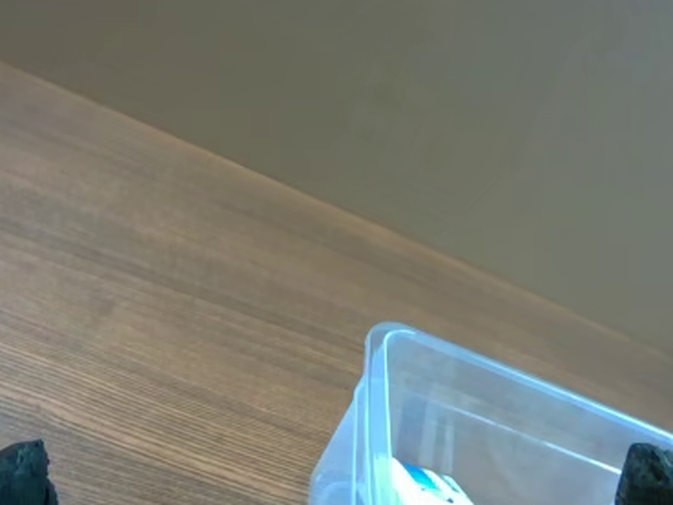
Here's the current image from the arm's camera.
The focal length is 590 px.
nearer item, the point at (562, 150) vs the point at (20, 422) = the point at (20, 422)
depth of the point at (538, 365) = 535 mm
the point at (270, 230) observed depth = 527 mm
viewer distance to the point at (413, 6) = 532 mm
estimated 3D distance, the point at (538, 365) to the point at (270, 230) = 272 mm
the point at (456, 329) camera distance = 525 mm
